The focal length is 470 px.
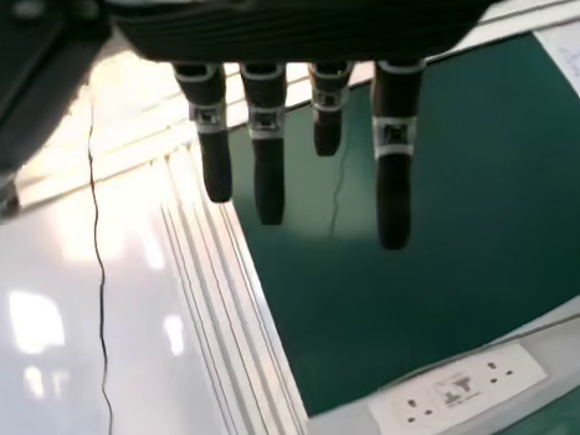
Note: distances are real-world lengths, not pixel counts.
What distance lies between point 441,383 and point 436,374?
0.02m

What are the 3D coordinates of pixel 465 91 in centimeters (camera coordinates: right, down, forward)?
(30.4, -21.6, 75.9)

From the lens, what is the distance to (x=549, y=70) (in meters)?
0.76

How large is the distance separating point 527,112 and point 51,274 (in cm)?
84.7

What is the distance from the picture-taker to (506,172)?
2.308ft

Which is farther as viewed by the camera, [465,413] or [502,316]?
[502,316]

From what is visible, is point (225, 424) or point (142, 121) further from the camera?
point (142, 121)

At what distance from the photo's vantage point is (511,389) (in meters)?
0.52

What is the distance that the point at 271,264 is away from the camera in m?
0.69

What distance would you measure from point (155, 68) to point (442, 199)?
22.37 inches

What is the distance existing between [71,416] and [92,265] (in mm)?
239

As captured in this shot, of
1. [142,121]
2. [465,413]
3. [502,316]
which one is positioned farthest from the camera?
[142,121]

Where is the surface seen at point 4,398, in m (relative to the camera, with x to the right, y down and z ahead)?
(-0.452, 0.295, 0.637)

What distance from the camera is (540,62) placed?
77.1 centimetres

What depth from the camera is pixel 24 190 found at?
2.492ft

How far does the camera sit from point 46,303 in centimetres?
69.1

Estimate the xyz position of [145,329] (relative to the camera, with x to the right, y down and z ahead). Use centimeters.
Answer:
(-21.4, 16.9, 67.0)

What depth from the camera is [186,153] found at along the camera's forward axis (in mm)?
766

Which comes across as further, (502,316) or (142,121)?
(142,121)

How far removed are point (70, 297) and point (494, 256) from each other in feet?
2.16

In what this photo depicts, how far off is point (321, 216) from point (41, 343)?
48.4 cm

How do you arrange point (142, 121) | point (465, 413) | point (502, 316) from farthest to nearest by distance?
point (142, 121), point (502, 316), point (465, 413)

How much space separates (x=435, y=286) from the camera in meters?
0.65
